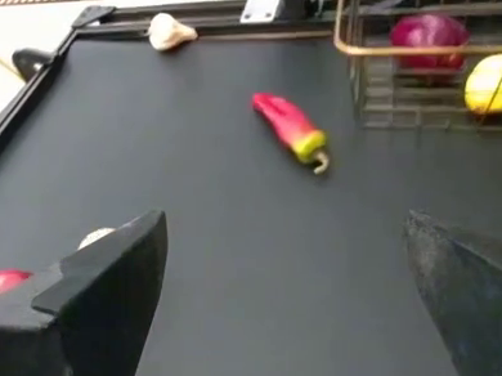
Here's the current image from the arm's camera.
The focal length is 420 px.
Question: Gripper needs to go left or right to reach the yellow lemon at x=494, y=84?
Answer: right

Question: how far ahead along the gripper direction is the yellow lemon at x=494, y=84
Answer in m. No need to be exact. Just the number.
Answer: 0.31

